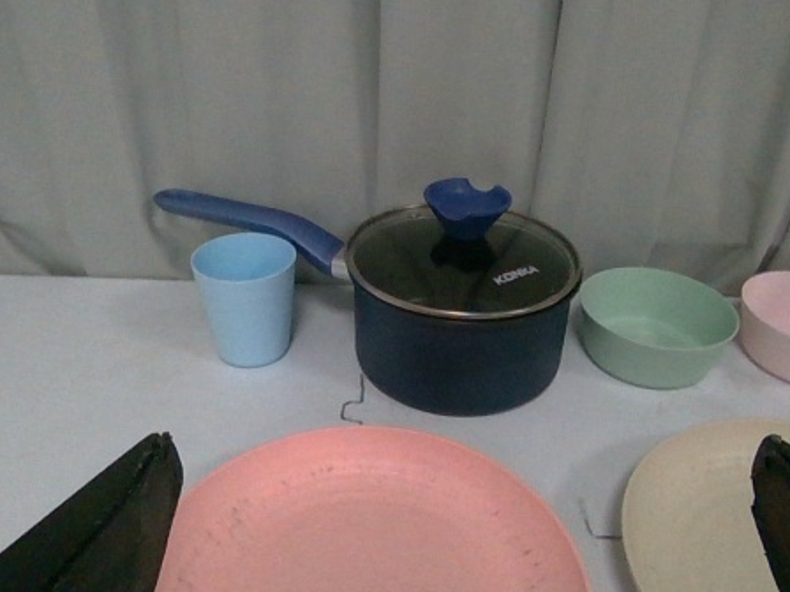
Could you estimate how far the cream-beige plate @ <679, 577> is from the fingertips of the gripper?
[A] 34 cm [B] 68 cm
A
